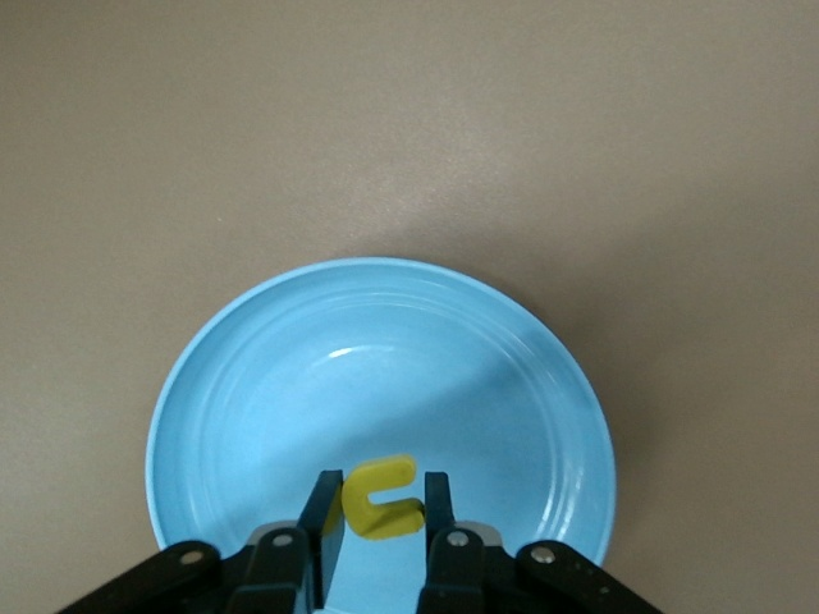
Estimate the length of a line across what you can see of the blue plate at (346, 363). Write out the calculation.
Real size ≈ 18.0 cm
Opposite edges: (157, 403), (600, 412)
Apparent size = √((600 - 157)² + (412 - 403)²) = 443 px
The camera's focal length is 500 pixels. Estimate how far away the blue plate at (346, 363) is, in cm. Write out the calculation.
Depth = focal length · real size / apparent size = 500 · 18.0 / 443 = 20.3 cm
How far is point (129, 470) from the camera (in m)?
0.23
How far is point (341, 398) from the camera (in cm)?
22.0
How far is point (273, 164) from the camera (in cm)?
21.2
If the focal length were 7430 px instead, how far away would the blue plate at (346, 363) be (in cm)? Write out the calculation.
Depth = focal length · real size / apparent size = 7430 · 18.0 / 443 = 301.9 cm
